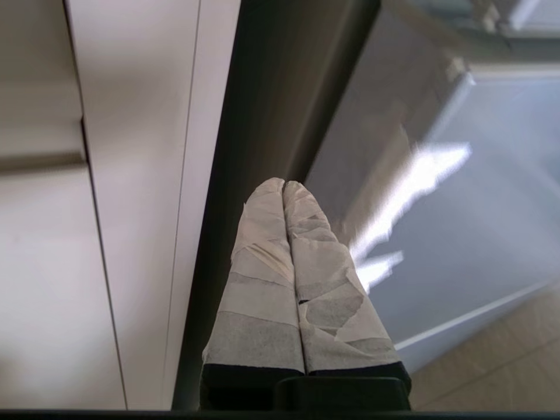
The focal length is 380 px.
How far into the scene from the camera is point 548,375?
143.4 cm

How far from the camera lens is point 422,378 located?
1300 mm

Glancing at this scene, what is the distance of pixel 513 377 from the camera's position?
139.4 cm

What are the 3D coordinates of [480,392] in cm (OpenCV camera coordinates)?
(67.4, 61.7, 132.3)

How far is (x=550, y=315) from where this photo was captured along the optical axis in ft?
5.355

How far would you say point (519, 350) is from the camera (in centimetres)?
147.8

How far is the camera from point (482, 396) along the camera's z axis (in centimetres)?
131.5

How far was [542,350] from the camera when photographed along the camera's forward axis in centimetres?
150.6

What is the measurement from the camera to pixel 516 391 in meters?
1.359

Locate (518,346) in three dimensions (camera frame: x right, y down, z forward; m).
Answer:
(0.894, 0.516, 1.489)

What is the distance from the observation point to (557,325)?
5.271ft
